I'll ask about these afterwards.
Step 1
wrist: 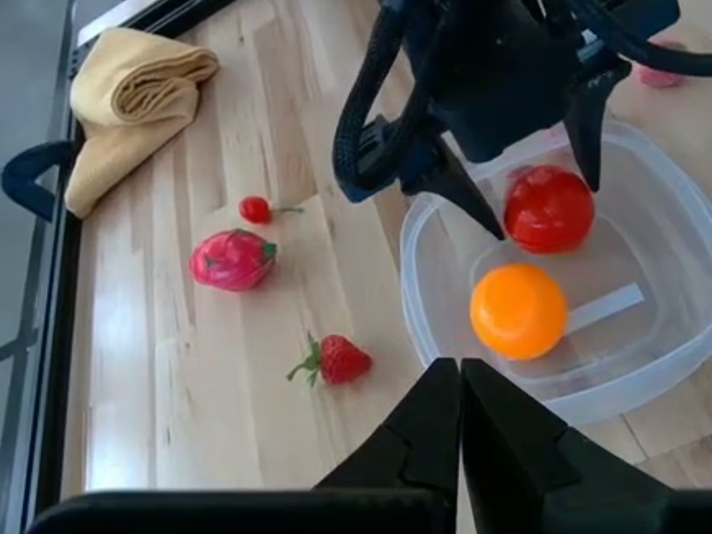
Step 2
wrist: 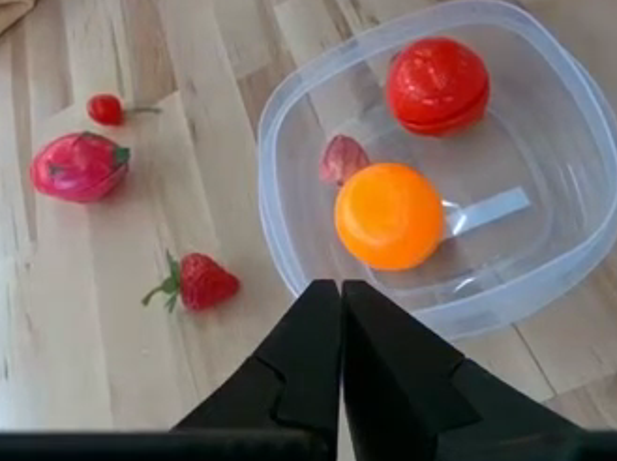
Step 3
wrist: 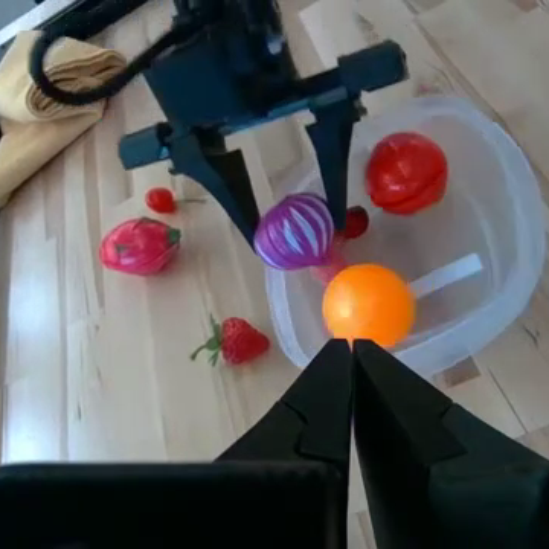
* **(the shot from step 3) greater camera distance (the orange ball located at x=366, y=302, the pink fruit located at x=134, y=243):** the pink fruit
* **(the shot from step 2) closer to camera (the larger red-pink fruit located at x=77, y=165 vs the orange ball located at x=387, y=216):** the orange ball
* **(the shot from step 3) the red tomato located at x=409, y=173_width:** 5.1 cm
